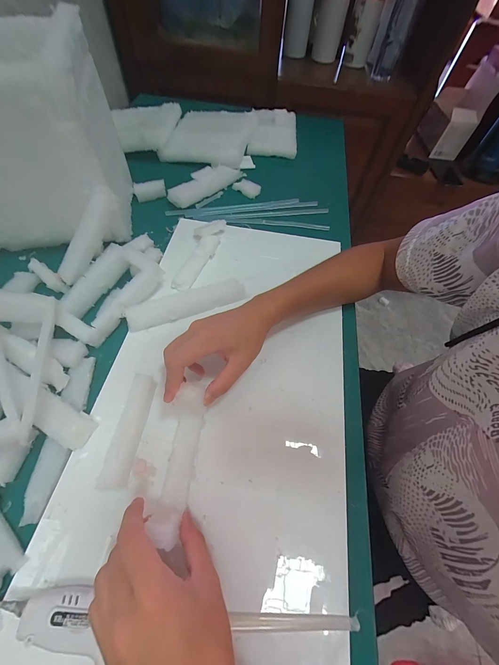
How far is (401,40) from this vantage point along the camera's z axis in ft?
2.34

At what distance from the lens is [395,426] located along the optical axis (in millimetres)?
340

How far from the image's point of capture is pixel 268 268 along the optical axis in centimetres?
44.9

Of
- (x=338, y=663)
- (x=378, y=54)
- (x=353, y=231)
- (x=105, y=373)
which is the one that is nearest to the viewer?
(x=338, y=663)

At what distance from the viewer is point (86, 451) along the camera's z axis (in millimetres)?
291

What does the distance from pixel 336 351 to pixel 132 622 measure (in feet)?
1.07

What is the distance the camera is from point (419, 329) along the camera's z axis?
1306mm

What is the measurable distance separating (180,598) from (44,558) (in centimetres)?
15.7

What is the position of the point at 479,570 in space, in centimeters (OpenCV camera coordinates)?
(18.0, 18.6, 20.7)

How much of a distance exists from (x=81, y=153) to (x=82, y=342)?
0.24 metres

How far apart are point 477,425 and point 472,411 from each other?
1.7 cm

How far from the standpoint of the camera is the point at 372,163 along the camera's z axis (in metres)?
0.86

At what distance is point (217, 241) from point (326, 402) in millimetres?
318

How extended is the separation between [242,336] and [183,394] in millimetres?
85

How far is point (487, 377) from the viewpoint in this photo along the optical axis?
0.22m

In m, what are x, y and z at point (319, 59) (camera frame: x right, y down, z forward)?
(0.214, -0.831, 0.808)

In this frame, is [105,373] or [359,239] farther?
[359,239]

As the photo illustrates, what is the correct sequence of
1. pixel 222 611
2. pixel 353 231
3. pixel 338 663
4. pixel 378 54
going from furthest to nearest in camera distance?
1. pixel 353 231
2. pixel 378 54
3. pixel 338 663
4. pixel 222 611

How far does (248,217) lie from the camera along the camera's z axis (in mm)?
523

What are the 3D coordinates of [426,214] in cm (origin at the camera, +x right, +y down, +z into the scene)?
(68.5, -45.8, 102.7)

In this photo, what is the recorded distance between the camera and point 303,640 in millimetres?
223

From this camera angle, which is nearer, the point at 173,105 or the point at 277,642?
the point at 277,642

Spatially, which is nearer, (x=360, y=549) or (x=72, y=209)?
(x=360, y=549)
